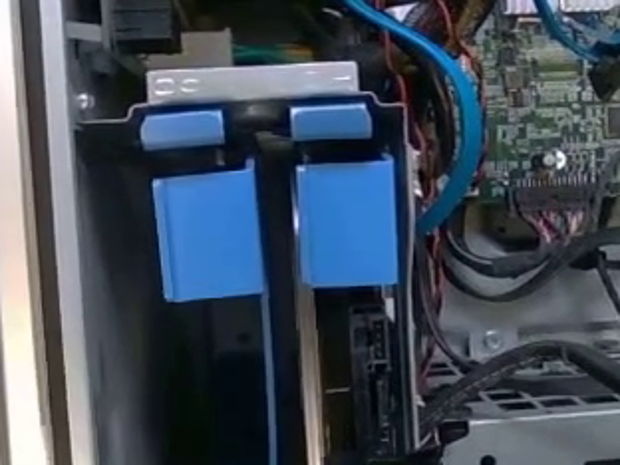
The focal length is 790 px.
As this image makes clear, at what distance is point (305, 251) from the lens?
6.56 inches

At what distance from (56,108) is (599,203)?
21.8 cm

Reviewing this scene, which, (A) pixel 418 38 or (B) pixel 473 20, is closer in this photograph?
(A) pixel 418 38

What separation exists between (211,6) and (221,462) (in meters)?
0.16

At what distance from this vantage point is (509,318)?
0.32 metres

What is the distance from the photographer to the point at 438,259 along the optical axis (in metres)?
0.31

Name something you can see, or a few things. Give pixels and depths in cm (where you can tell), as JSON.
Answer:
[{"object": "blue data cable", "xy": [469, 124]}, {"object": "disk", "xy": [342, 221], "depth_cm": 16.6}]

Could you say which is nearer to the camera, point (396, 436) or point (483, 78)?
point (396, 436)

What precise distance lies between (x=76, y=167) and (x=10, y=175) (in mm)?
166

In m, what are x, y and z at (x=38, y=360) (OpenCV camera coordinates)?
(-0.106, 0.050, 0.307)

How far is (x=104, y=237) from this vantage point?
0.578 ft

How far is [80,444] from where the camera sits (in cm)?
15.5

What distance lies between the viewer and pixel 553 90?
304 mm

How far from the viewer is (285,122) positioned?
6.67 inches

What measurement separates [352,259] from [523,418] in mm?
95

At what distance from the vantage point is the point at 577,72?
0.999 ft

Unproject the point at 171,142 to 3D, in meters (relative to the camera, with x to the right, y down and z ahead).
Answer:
(-0.028, -0.018, 0.162)
